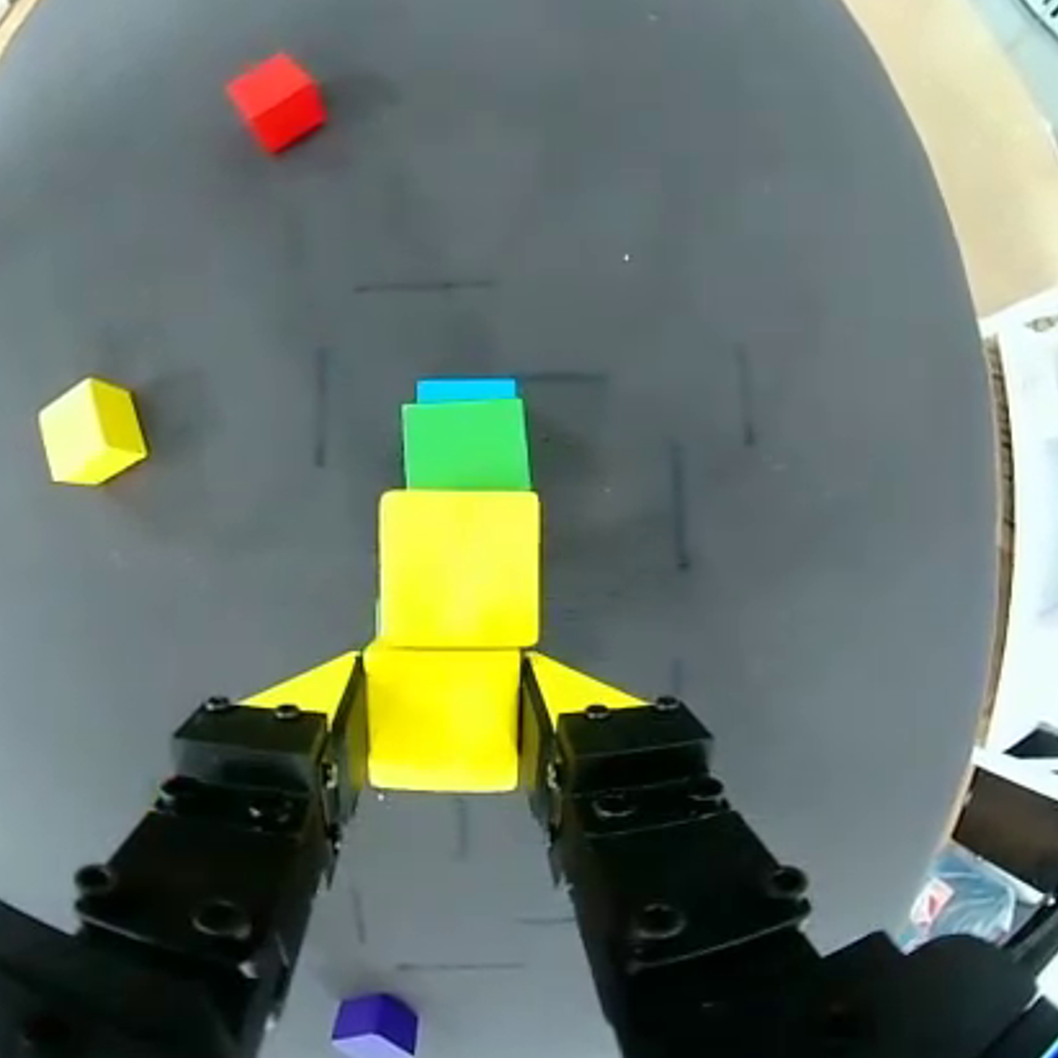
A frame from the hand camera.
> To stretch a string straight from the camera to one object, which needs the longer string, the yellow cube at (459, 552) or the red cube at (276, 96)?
The red cube
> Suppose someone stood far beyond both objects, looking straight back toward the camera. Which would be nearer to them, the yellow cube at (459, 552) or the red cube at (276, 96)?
The red cube
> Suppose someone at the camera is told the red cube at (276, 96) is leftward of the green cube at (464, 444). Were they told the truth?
Yes
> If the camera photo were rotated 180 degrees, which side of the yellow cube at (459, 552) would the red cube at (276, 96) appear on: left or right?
Right
